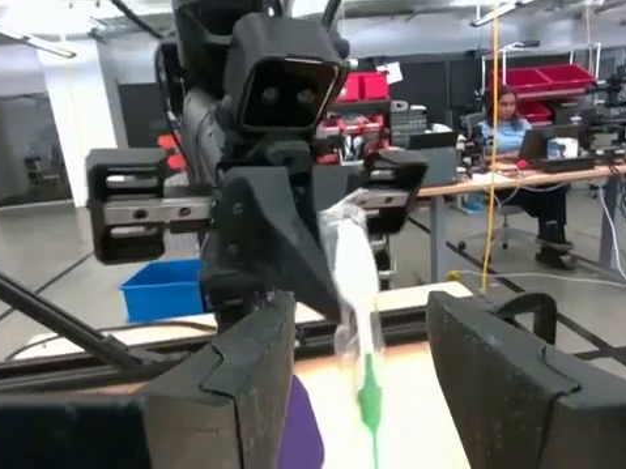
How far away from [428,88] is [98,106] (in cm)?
384.1

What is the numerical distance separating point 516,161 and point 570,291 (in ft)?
2.811

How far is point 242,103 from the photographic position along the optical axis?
8.33 inches

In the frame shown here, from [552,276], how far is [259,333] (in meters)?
3.120

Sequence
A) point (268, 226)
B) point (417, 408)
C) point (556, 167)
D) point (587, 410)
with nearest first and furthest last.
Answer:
1. point (587, 410)
2. point (268, 226)
3. point (417, 408)
4. point (556, 167)

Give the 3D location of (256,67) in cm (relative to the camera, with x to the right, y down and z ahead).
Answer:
(-2.6, -7.8, 19.7)

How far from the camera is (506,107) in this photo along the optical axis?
2.984 m

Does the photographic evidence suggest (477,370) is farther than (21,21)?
No

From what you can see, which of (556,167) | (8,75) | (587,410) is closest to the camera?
(587,410)

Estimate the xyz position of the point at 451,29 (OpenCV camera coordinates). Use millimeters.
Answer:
(1554, -2300, 4675)

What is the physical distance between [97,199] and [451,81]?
5100 mm

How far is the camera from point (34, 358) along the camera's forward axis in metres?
0.595

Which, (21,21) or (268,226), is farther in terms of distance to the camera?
(21,21)

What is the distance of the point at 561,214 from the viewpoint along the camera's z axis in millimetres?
2752

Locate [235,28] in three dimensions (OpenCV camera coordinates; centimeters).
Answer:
(-3.9, -10.5, 21.4)

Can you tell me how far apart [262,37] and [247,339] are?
170 mm

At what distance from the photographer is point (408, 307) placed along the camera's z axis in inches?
25.30

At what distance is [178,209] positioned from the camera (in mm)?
205

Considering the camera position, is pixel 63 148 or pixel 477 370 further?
pixel 63 148

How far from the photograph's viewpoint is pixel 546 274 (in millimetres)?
2775

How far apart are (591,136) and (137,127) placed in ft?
13.111

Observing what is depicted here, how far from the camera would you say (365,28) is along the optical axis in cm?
465.0

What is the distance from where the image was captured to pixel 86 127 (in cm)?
500.9
